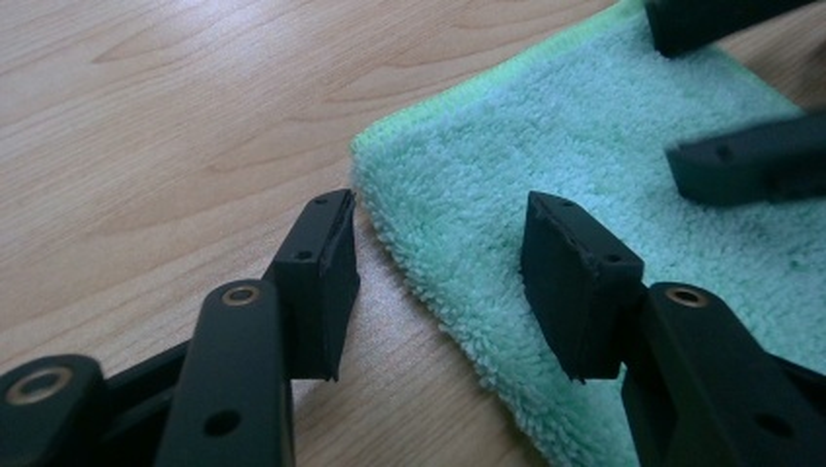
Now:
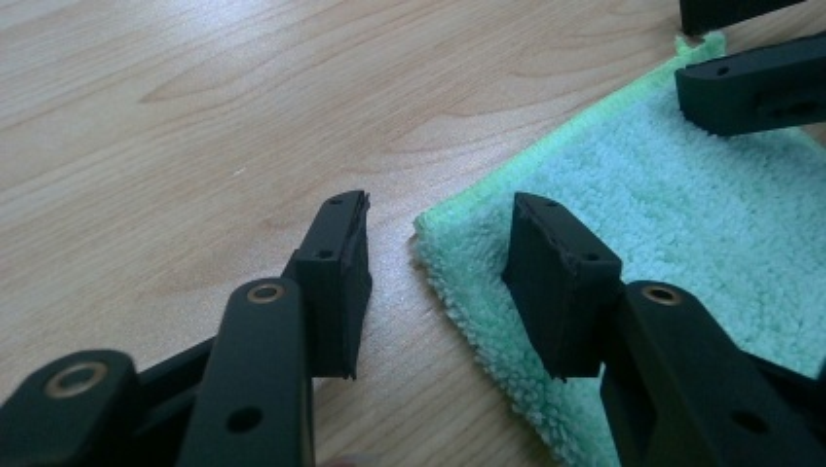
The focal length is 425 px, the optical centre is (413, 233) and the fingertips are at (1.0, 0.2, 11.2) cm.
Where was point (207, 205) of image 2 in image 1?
[154, 153]
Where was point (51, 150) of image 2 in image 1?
[8, 107]
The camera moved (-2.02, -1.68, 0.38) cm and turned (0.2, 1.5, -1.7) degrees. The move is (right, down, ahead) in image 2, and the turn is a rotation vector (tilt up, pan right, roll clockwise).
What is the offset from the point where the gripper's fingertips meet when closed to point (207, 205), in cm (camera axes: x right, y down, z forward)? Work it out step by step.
Same point in image 1: (154, 153)
Lens distortion: small
Corrected for the turn = (154, 153) rotated by (-0.2, -1.5, 1.7) degrees = (141, 145)
Disparity in x = 141 - 207 = -66 px
Pixels from centre = 141 - 413 = -272 px
Depth = (focal length * move right - pixels from centre * move ahead) / disparity = (425 * (-2.02) - (-272) * 0.38) / (-66) = (-858.5 - (-103.36)) / (-66) = -755.14 / (-66) = 11.4 cm
Right of the camera = (x - centre x) * depth / focal length = (207 - 413) * 11.4 / 425 = -5.5 cm
Down from the camera = (y - centre y) * depth / focal length = (205 - 233) * 11.4 / 425 = -0.8 cm
Offset = (right, down, depth) - fingertips = (-5.5, -0.8, 11.4) - (1.0, 0.2, 11.2) = (-6.5, -1.0, 0.2) cm
Between the fingers? no
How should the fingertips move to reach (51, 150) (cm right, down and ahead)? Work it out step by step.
Same point in image 1: (8, 107)
Lens distortion: small
Corrected for the turn = (8, 107) rotated by (-0.2, -1.5, 1.7) degrees = (-9, 93)
Disparity in x = -9 - 51 = -60 px
Pixels from centre = -9 - 413 = -422 px
Depth = (focal length * move right - pixels from centre * move ahead) / disparity = (425 * (-2.02) - (-422) * 0.38) / (-60) = (-858.5 - (-160.36)) / (-60) = -698.14 / (-60) = 11.6 cm
Right of the camera = (x - centre x) * depth / focal length = (51 - 413) * 11.6 / 425 = -9.9 cm
Down from the camera = (y - centre y) * depth / focal length = (150 - 233) * 11.6 / 425 = -2.3 cm
Offset = (right, down, depth) - fingertips = (-9.9, -2.3, 11.6) - (1.0, 0.2, 11.2) = (-10.9, -2.5, 0.4) cm
Between the fingers? no
